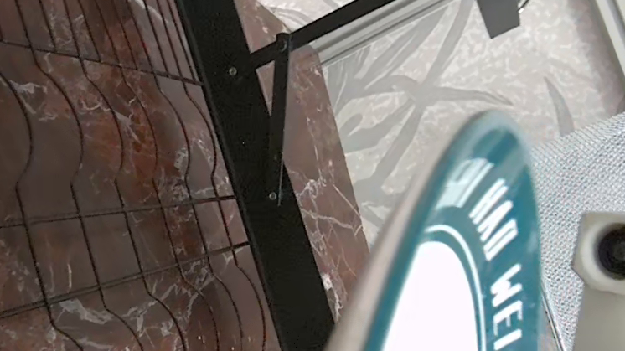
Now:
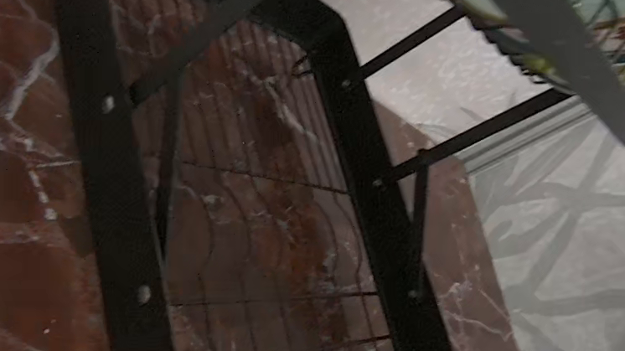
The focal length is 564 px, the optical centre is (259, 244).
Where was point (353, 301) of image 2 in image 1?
[209, 206]
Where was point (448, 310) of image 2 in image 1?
[305, 208]
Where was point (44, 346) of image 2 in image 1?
out of view
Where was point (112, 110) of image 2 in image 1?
out of view
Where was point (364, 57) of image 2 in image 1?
out of view
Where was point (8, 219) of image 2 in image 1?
out of view
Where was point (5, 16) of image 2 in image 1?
out of view
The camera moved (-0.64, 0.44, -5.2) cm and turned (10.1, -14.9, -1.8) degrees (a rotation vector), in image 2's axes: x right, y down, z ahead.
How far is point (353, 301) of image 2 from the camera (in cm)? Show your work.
Match in image 1: (209, 206)
Lens distortion: small
Without the rotation = (209, 206) rotated by (-10.1, 14.9, 1.8) degrees = (357, 307)
Disparity in y = 307 − 301 = 6 px, too small to triangulate
Depth ≈ 50.5 cm
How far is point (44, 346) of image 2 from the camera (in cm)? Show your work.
Match in image 1: out of view, so can't triangulate
Depth ≈ 28.2 cm
